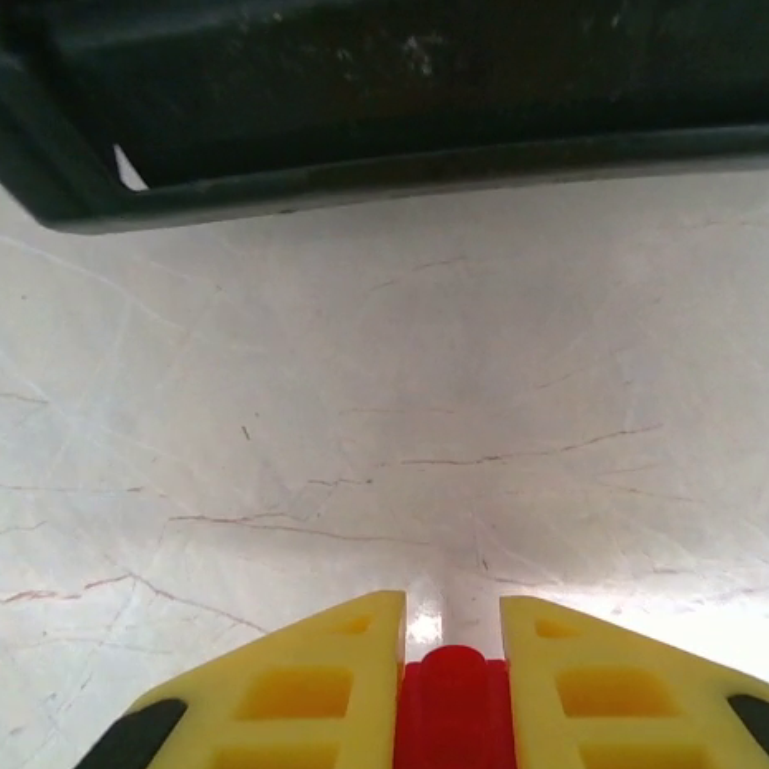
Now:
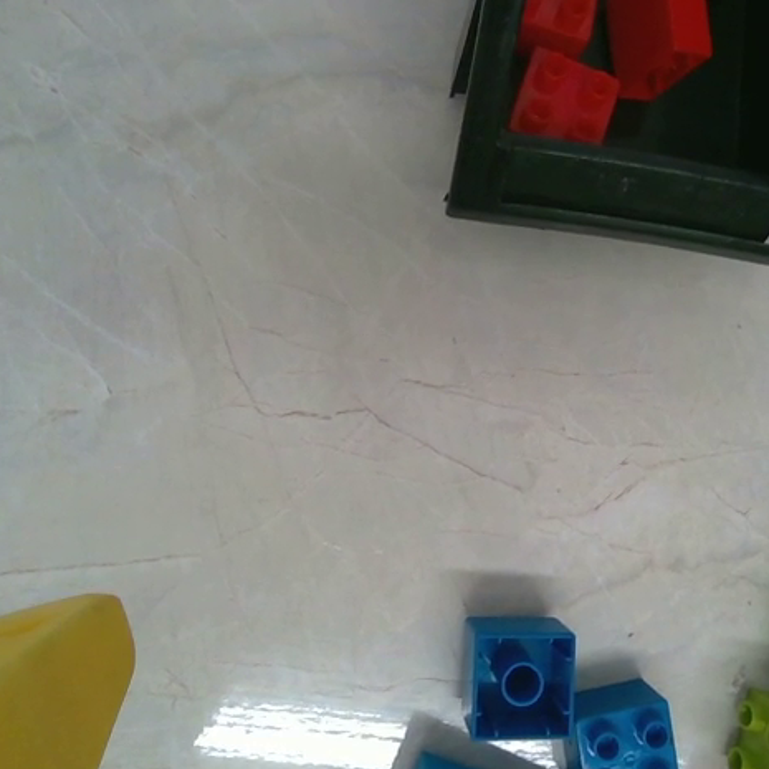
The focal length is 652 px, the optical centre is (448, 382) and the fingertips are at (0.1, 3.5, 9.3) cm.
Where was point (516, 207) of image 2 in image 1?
[195, 188]
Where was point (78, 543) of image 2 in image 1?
out of view
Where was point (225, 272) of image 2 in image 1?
out of view
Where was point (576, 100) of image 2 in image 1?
out of view
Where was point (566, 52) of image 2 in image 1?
out of view
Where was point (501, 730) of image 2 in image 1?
out of view
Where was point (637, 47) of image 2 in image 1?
out of view
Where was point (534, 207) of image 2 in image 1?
[239, 177]
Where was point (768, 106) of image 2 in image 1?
out of view
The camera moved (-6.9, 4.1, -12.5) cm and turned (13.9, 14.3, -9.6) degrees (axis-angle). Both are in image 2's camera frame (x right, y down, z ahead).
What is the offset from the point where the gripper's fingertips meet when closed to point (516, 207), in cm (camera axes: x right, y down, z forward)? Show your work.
Match in image 1: (195, 188)
Lens distortion: small
With the camera's turn undone = (195, 188) rotated by (-13.9, -14.3, 9.6) degrees = (31, 281)
Parallax in x = 31 - 516 = -485 px
Pixels from centre = 31 - 448 = -417 px
Depth = (focal length * move right - pixels from centre * move ahead) / parallax = (652 * (-6.9) - (-417) * (-12.5)) / (-485) = (-4498.8 - 5212.5) / (-485) = -9711.3 / (-485) = 20.0 cm
Right of the camera = (x - centre x) * depth / focal length = (516 - 448) * 20.0 / 652 = 2.1 cm
Down from the camera = (y - centre y) * depth / focal length = (207 - 382) * 20.0 / 652 = -5.4 cm
Offset = (right, down, depth) - fingertips = (2.1, -5.4, 20.0) - (0.1, 3.5, 9.3) = (2.0, -8.9, 10.7) cm
Would the fingertips close on that exact spot? no
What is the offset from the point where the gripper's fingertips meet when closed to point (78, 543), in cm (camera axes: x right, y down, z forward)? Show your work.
Match in image 1: out of view, so can't triangulate
Estimated depth ~ 20.2 cm
Right of the camera = (x - centre x) * depth / focal length = (78 - 448) * 20.2 / 652 = -11.5 cm
Down from the camera = (y - centre y) * depth / focal length = (543 - 382) * 20.2 / 652 = 5.0 cm
Offset = (right, down, depth) - fingertips = (-11.5, 5.0, 20.2) - (0.1, 3.5, 9.3) = (-11.6, 1.5, 10.9) cm
Would the fingertips close on that exact spot? no
